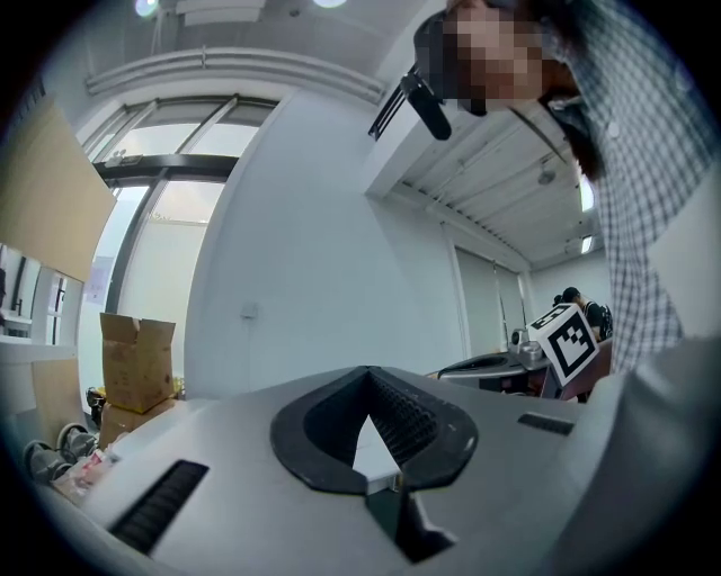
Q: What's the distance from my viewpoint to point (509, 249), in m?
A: 2.915m.
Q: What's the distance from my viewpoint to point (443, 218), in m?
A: 1.933m.
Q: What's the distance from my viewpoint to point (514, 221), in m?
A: 2.096m.
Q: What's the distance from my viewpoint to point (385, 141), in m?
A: 1.266m.
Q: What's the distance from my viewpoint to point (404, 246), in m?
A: 1.561m.
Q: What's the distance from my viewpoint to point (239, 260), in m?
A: 0.902m.
